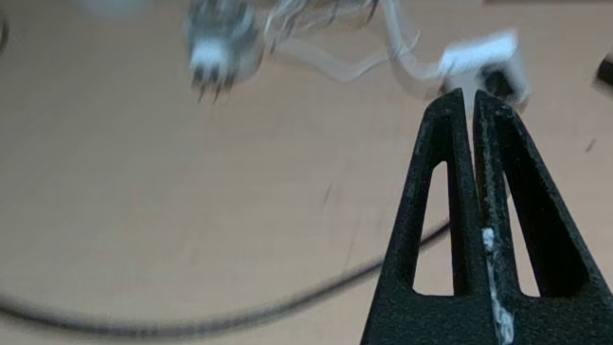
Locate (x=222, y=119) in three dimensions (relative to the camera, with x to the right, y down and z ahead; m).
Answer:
(-0.065, -0.043, 0.519)

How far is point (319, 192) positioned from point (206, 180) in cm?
8.6

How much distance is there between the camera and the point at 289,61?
0.564 meters

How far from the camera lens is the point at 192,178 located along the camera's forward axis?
477 mm

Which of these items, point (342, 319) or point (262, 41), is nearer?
point (342, 319)

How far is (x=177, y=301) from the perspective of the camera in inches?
15.87

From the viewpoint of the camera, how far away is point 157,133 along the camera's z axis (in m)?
0.519

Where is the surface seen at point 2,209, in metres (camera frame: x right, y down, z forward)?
(-0.210, 0.025, 0.482)

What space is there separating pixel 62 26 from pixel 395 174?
39.6cm

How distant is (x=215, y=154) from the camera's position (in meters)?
0.491

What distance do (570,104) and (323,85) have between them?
0.207 meters

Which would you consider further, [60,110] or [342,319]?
[60,110]

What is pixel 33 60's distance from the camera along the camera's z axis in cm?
61.5

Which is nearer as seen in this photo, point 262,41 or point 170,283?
point 170,283

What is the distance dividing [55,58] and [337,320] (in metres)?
0.395

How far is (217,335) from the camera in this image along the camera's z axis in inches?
15.01

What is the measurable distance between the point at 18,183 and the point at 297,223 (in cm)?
21.8

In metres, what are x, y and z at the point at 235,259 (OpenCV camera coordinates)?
(-0.043, 0.055, 0.418)

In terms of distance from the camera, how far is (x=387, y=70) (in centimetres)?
53.3

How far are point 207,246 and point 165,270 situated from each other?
0.095ft

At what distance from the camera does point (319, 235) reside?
0.420m
